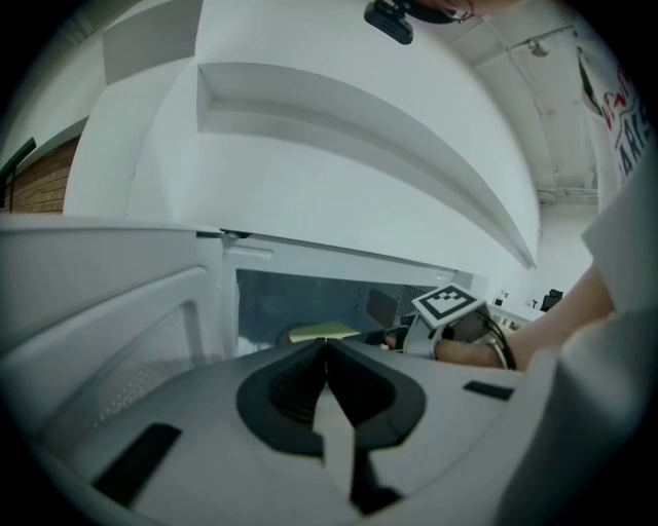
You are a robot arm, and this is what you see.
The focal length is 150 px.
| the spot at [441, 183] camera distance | 63.6 centimetres |
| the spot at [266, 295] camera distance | 38.6 centimetres |
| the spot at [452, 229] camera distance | 70.2 centimetres |
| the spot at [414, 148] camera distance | 52.1 centimetres |
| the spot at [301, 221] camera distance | 48.0 centimetres |
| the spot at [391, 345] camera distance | 17.0 centimetres |
